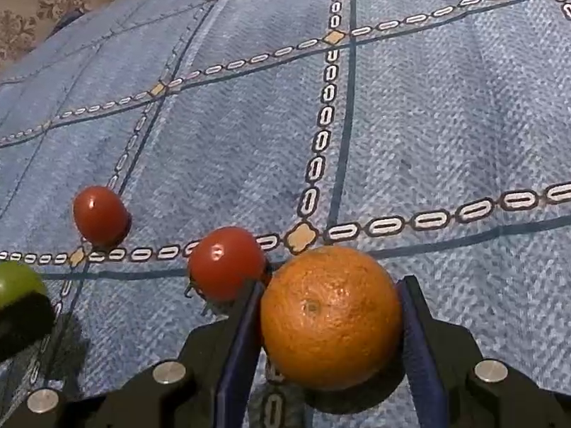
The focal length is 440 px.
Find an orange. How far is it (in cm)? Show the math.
Position in the image: (332, 306)
Endpoints: (261, 323), (400, 313)
Size in the image = sqrt((400 - 261)^2 + (323 - 313)^2) = 139 px
True size ≈ 3.5 cm
Depth = focal length * true size / size in the image = 440 * 3.5 / 139 = 11.1 cm
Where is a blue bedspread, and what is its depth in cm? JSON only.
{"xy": [555, 102], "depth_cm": 15.4}
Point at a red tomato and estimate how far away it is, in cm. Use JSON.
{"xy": [229, 255], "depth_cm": 14.2}
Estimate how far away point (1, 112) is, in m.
0.385
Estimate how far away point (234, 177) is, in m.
0.194
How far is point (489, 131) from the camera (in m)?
0.158
